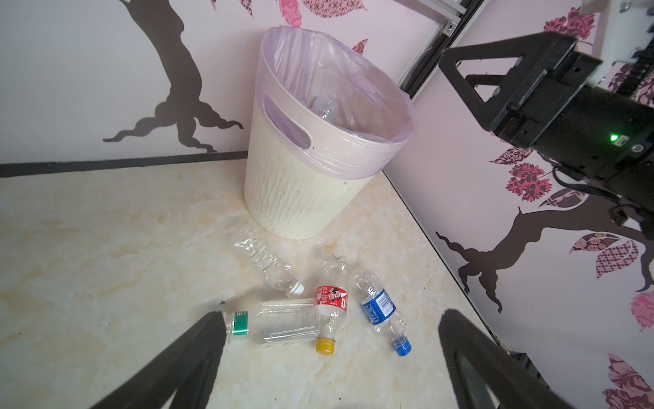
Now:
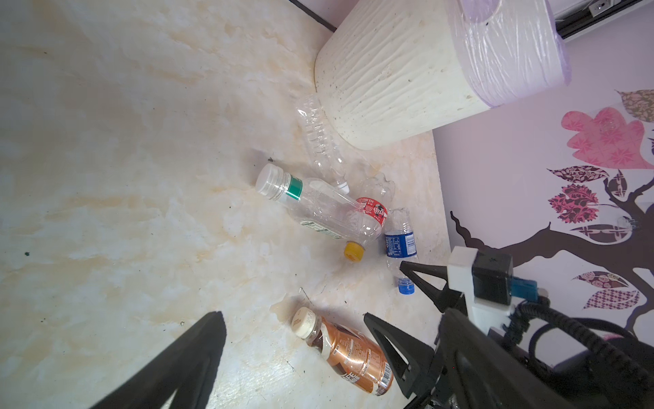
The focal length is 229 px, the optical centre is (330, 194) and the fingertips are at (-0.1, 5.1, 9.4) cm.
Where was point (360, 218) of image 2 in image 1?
[317, 314]
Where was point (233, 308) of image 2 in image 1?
out of view
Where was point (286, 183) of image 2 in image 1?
[231, 325]
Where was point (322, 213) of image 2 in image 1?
[274, 333]
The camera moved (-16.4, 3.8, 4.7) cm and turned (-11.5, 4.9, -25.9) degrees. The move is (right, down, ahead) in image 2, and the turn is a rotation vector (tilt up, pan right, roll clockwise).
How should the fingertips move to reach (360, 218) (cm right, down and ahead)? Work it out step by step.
Match in image 1: (317, 314)
Lens distortion: small
With the camera's turn undone = (317, 314) rotated by (11.5, -4.9, 25.9) degrees = (261, 243)
Disparity in x = 261 - 360 = -99 px
Pixels from centre = 261 - 330 = -69 px
Depth = (focal length * move right - pixels from centre * move ahead) / disparity = (229 * (-16.4) - (-69) * 4.7) / (-99) = (-3755.6 - (-324.3)) / (-99) = -3431.3 / (-99) = 34.7 cm
Right of the camera ≈ 4.6 cm
Down from the camera ≈ 3.4 cm
From the fingertips = (right, down, depth) - fingertips = (4.6, 3.4, 34.7) - (-0.1, 5.1, 9.4) = (4.7, -1.7, 25.3) cm
Between the fingers? no
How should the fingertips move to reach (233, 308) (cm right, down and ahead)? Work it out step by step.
Match in image 1: out of view, so can't triangulate
Depth ≈ 26.7 cm
Right of the camera ≈ -11.4 cm
Down from the camera ≈ 12.5 cm
From the fingertips = (right, down, depth) - fingertips = (-11.4, 12.5, 26.7) - (-0.1, 5.1, 9.4) = (-11.3, 7.4, 17.3) cm
Between the fingers? no
